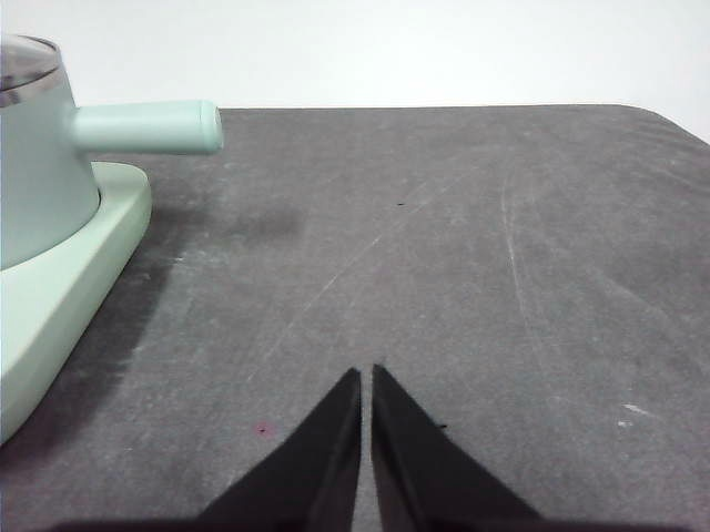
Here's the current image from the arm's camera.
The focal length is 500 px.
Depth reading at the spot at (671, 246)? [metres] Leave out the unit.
0.399
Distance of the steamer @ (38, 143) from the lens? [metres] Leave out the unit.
0.263
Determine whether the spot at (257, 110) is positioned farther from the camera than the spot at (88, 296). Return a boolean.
True
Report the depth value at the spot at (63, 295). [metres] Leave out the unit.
0.251
